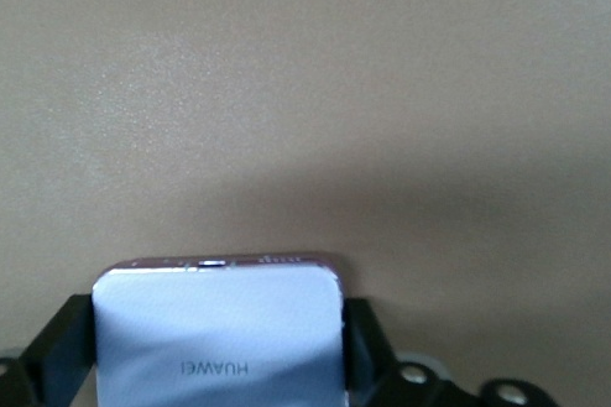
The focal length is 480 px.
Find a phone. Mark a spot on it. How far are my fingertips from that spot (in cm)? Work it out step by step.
Where the fingertips would meet: pixel (223, 314), depth ≈ 16.4 cm
Phone: pixel (218, 345), depth ≈ 13.8 cm
Forward = object depth − fingertip depth = 13.8 − 16.4 = -2.6 cm
Right of the fingertips ≈ 0.0 cm
Down from the fingertips ≈ 0.0 cm
Distance = √(forward² + right² + down²) = √((-2.6)² + 0.0² + 0.0²) = 2.6 cm
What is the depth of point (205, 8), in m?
0.159
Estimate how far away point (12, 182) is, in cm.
16.4
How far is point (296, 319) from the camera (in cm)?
13.6
